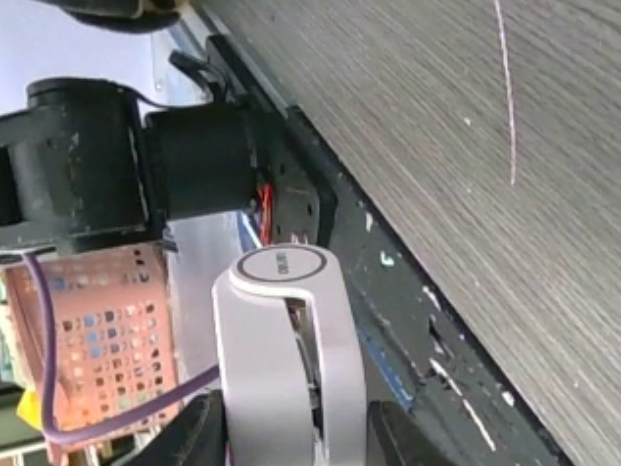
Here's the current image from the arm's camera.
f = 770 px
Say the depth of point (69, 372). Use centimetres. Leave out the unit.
86.8

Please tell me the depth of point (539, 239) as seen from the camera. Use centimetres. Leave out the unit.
23.4

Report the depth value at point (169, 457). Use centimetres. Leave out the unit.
10.3

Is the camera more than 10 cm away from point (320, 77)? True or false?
true

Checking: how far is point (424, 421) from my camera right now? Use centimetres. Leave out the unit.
32.3

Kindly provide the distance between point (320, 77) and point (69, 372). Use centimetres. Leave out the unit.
61.4

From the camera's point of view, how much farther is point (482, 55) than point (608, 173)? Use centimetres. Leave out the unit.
4.6

